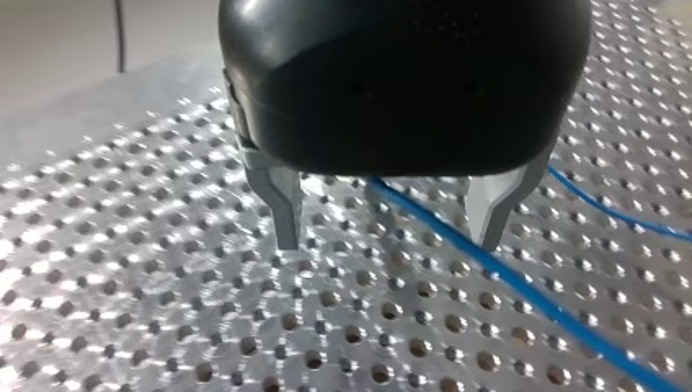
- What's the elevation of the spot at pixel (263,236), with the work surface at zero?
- around 0.0 centimetres
